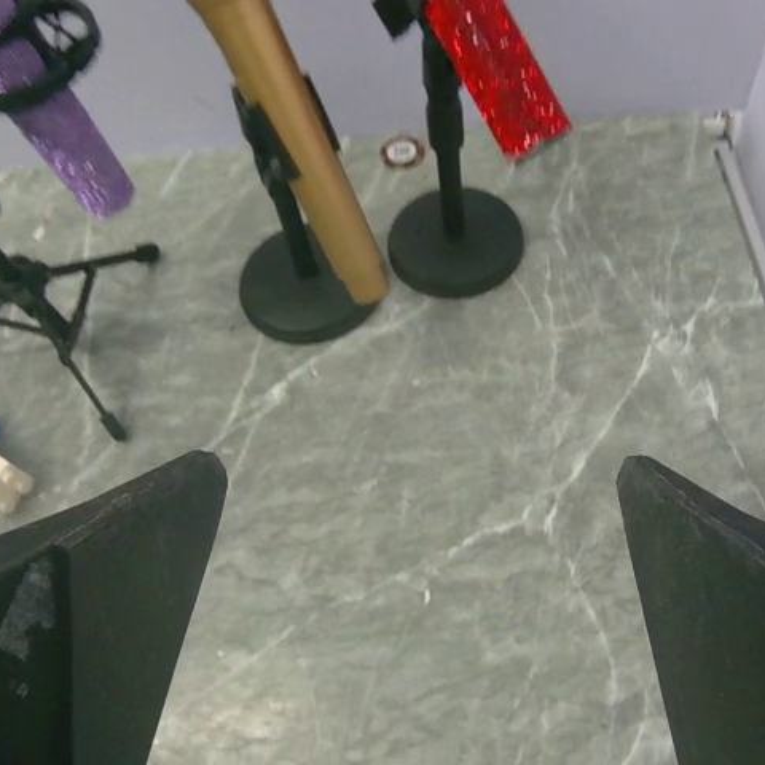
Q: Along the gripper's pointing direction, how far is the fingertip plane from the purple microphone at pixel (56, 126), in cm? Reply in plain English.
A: Depth-wise, along the approach, the purple microphone at pixel (56, 126) lies in front of the fingers by 28.7 centimeters.
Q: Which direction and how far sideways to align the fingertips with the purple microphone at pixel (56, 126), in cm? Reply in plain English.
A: For the fingers to line up with the purple microphone at pixel (56, 126), the hand should shift 22.0 centimeters left.
